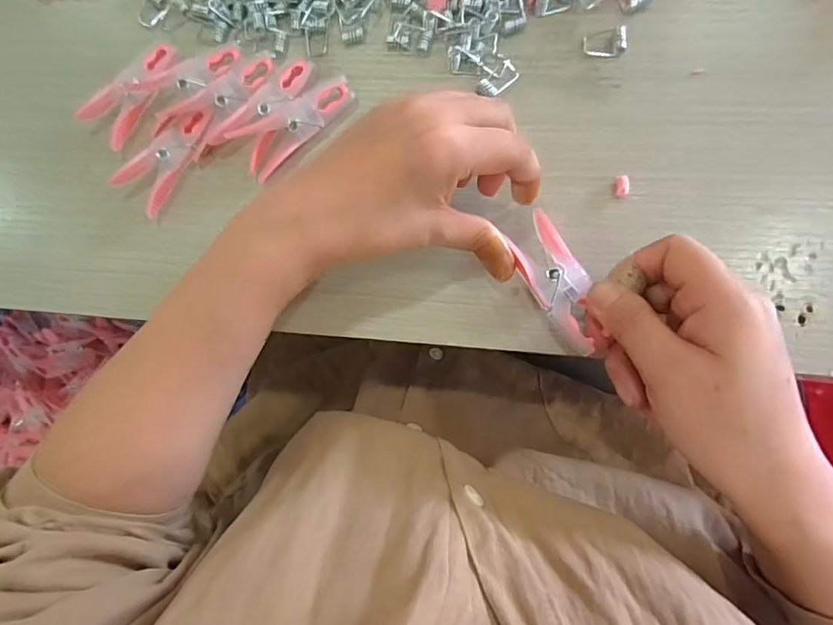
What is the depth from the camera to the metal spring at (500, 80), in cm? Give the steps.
Edges: (477, 94), (514, 66)
Real span across the line of sight ≈ 2.8 cm
Span in the image = √((514 − 477)² + (94 − 66)²) = 46 px
Focal length ≈ 480 px
Depth = focal length × real span ÷ span in the image = 480 × 2.8 ÷ 46 = 29.2 cm
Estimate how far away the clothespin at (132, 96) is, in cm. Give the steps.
Edges: (163, 42), (94, 119)
Real span across the line of sight ≈ 6.9 cm
Span in the image = √((163 − 94)² + (119 − 42)²) = 103 px
Depth = focal length × real span ÷ span in the image = 480 × 6.9 ÷ 103 = 32.2 cm
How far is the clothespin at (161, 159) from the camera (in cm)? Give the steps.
Edges: (207, 111), (150, 220)
Real span across the line of sight ≈ 7.9 cm
Span in the image = √((207 − 150)² + (220 − 111)²) = 123 px
Depth = focal length × real span ÷ span in the image = 480 × 7.9 ÷ 123 = 30.8 cm
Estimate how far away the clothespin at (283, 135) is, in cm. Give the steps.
Edges: (249, 163), (354, 94)
Real span across the line of sight ≈ 7.8 cm
Span in the image = √((354 − 249)² + (163 − 94)²) = 126 px
Depth = focal length × real span ÷ span in the image = 480 × 7.8 ÷ 126 = 29.7 cm
